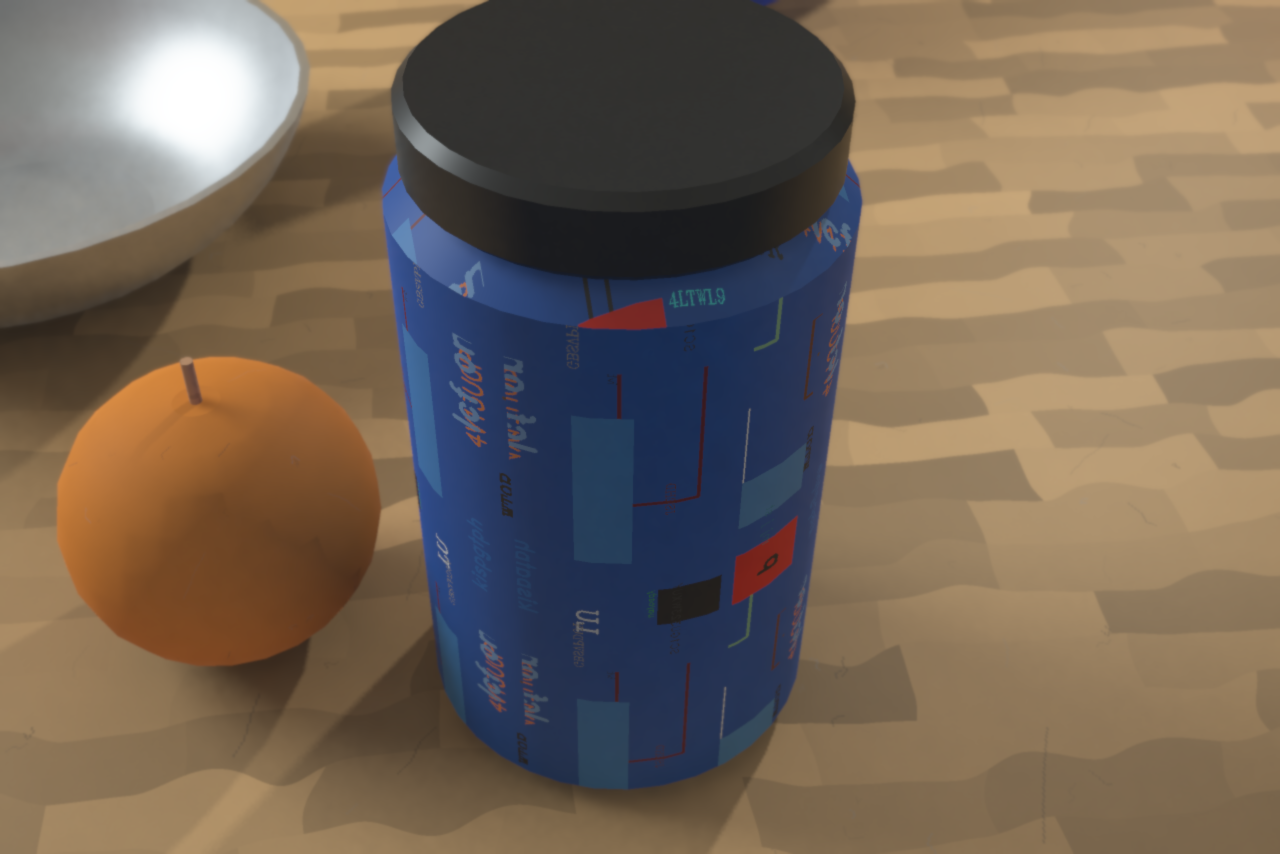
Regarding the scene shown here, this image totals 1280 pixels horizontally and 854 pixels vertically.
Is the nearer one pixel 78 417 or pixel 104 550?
pixel 104 550

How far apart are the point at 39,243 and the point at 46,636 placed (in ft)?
0.51

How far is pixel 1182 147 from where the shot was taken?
486mm

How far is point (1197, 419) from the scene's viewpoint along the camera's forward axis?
380 mm

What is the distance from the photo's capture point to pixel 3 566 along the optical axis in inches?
13.15

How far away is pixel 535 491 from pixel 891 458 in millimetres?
156

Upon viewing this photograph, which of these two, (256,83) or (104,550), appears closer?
(104,550)

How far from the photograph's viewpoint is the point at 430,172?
210 mm

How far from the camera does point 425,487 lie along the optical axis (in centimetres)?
25.9

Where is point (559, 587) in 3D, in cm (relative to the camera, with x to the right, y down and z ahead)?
(-1.4, 2.8, 24.7)

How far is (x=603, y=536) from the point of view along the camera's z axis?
23.7 centimetres

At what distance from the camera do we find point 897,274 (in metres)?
0.43

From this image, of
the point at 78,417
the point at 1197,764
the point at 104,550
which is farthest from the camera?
the point at 78,417

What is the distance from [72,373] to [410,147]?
213 millimetres

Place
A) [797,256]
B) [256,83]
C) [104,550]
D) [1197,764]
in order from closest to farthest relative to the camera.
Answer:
[797,256], [104,550], [1197,764], [256,83]

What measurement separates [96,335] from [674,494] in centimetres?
23.3

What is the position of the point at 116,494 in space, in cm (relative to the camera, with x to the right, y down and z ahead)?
(-10.1, 1.3, 27.6)

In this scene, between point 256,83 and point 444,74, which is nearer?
point 444,74

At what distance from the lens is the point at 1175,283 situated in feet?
1.40

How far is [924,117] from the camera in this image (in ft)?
1.63

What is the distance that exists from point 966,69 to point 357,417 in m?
0.28

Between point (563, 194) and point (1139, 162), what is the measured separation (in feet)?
1.10

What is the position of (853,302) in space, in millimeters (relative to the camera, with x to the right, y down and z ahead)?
(62, -36, 417)
